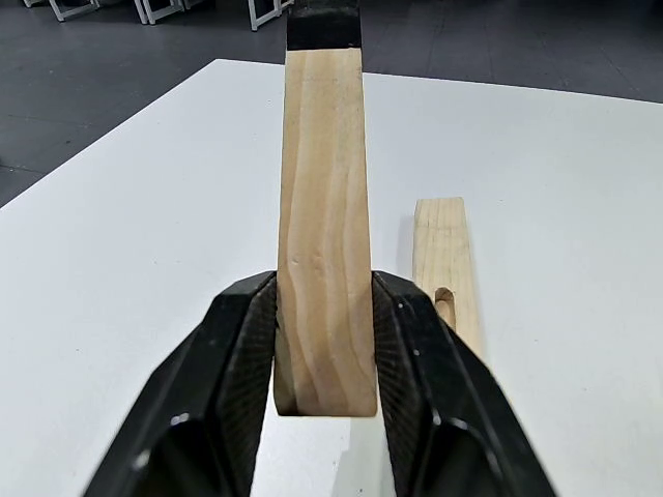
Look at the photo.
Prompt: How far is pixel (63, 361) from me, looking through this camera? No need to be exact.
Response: 21 cm

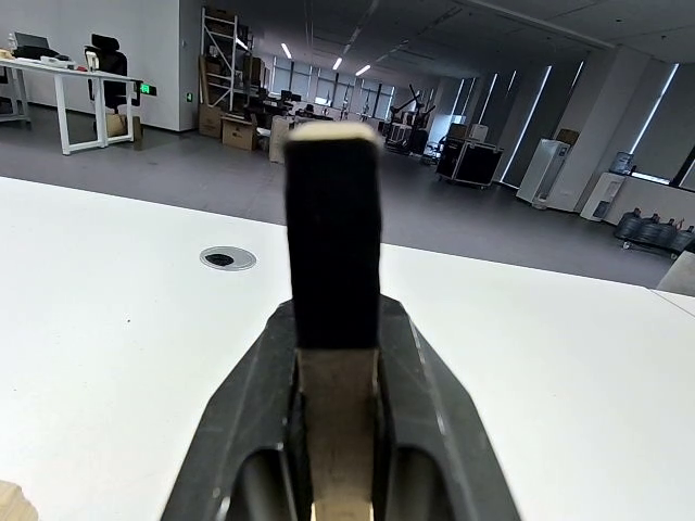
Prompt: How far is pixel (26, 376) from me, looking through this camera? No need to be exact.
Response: 20 cm

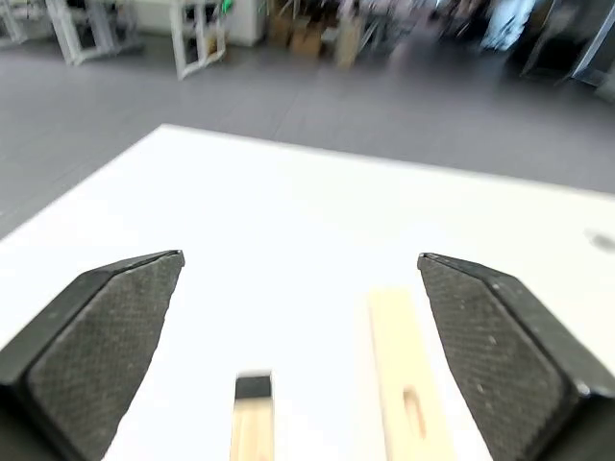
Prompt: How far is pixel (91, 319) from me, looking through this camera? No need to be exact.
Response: 6 cm

